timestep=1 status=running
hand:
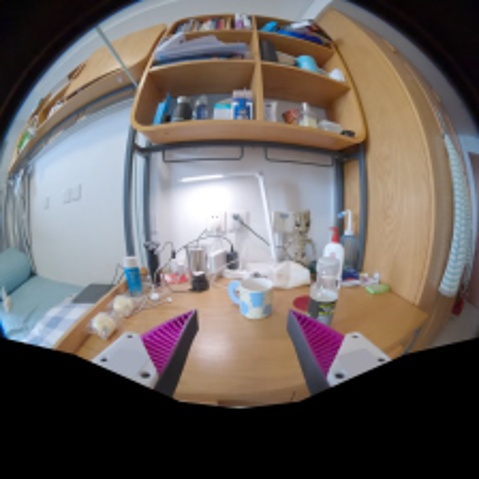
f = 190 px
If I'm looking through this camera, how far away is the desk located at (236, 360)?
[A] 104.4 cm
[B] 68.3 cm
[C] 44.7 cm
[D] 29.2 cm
[D] 29.2 cm
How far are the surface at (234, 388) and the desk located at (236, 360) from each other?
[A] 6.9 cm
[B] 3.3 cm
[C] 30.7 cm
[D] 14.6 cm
[A] 6.9 cm
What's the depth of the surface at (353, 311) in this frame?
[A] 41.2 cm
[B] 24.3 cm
[A] 41.2 cm
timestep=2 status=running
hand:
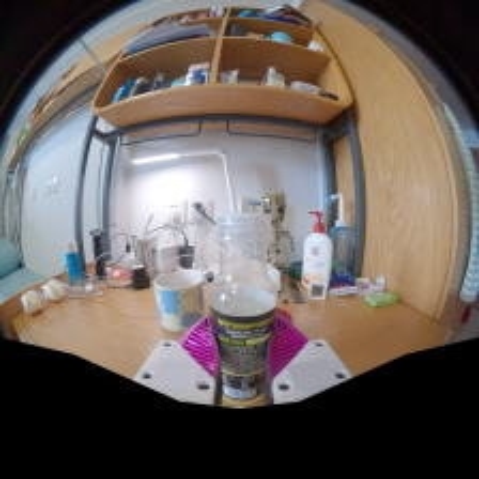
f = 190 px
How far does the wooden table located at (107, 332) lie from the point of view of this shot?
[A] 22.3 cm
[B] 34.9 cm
[A] 22.3 cm
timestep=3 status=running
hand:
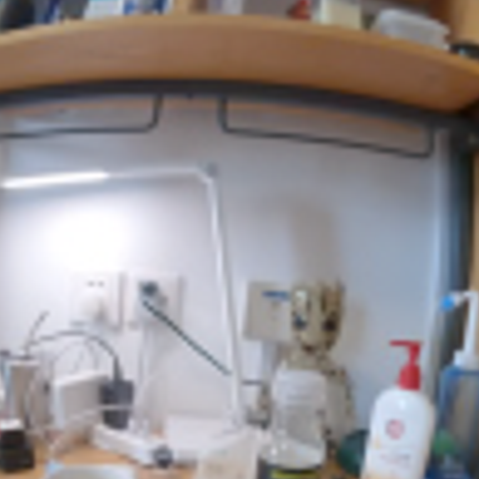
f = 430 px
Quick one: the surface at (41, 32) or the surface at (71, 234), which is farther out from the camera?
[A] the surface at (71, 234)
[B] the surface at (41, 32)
[A] the surface at (71, 234)
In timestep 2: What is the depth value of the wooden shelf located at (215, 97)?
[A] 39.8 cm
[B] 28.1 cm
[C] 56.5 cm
[A] 39.8 cm
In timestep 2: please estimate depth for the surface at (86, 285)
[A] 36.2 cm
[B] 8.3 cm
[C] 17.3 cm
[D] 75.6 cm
[A] 36.2 cm
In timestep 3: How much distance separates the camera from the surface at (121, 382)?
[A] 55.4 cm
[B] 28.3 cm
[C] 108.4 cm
[A] 55.4 cm
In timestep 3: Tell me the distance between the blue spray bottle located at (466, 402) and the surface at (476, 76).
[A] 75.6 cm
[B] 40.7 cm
[B] 40.7 cm
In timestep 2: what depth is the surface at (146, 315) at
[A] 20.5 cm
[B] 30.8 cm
[B] 30.8 cm
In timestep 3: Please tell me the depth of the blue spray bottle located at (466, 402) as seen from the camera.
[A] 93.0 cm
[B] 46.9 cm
[B] 46.9 cm
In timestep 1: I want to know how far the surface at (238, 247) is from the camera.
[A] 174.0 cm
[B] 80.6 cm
[B] 80.6 cm
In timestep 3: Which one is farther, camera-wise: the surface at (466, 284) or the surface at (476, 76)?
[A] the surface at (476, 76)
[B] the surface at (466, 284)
[B] the surface at (466, 284)
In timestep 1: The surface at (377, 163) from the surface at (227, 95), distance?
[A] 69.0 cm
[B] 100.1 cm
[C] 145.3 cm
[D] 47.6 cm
[A] 69.0 cm
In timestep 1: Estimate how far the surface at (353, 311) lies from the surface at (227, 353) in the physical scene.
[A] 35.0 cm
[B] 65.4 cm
[A] 35.0 cm
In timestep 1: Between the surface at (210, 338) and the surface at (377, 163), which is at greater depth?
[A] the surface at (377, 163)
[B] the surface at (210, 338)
[A] the surface at (377, 163)
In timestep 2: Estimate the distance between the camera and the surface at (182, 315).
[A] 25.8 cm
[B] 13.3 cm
[A] 25.8 cm
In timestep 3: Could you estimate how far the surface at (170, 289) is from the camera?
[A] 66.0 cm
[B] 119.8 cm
[A] 66.0 cm
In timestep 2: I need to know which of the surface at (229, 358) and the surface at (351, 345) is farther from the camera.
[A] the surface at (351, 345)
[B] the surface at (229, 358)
[A] the surface at (351, 345)
